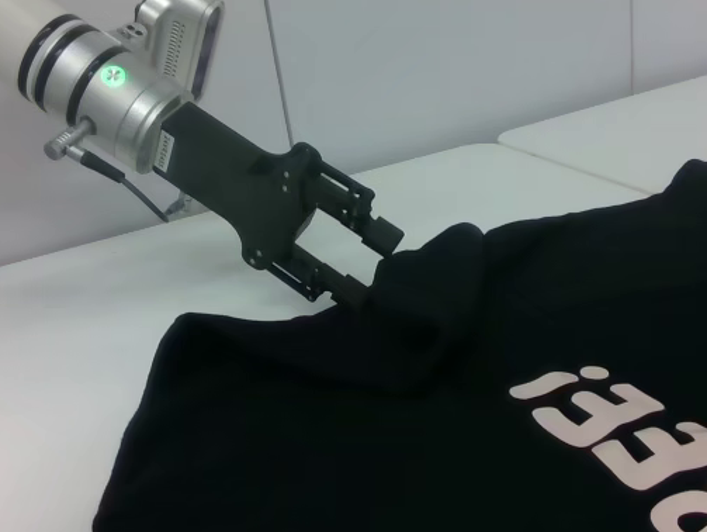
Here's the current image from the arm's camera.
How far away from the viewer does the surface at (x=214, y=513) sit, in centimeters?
36.6cm
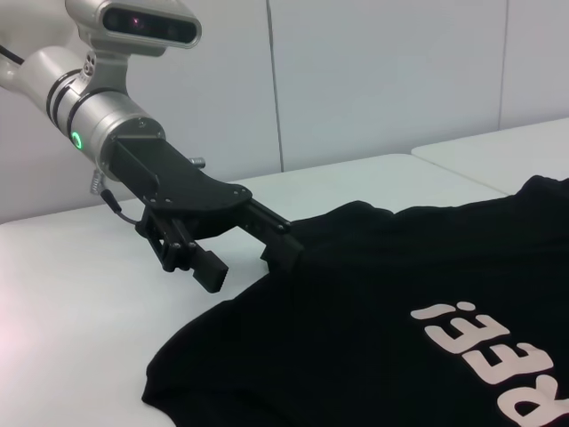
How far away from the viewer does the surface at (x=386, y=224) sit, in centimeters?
57.8cm
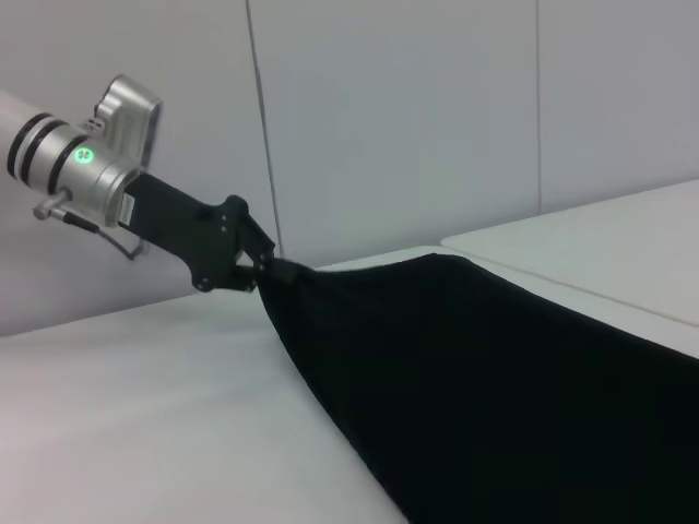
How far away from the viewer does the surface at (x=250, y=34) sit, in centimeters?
74.3cm
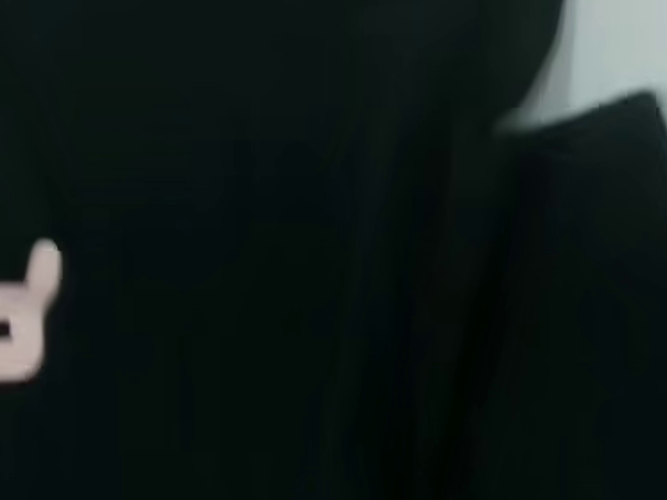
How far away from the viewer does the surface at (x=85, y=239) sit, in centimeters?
37.0cm
